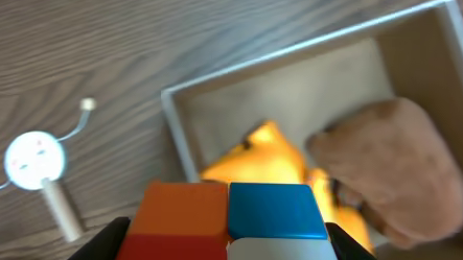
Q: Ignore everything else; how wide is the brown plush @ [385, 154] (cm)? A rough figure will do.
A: 8 cm
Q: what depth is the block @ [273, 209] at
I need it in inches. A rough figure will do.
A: 3 in
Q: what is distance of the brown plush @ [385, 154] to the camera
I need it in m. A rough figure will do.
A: 0.23 m
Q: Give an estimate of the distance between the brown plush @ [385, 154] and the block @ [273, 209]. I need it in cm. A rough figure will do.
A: 17 cm
